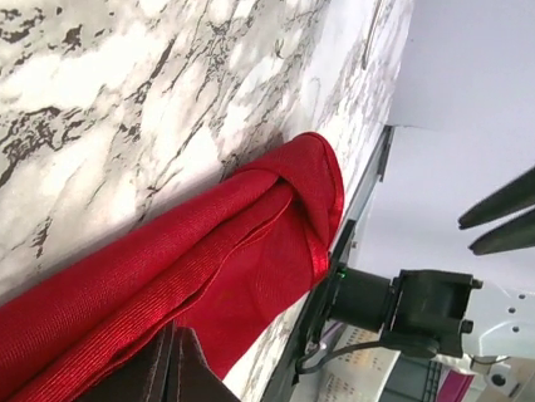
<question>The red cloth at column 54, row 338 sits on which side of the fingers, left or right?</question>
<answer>left</answer>
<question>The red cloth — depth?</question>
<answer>9.0cm</answer>
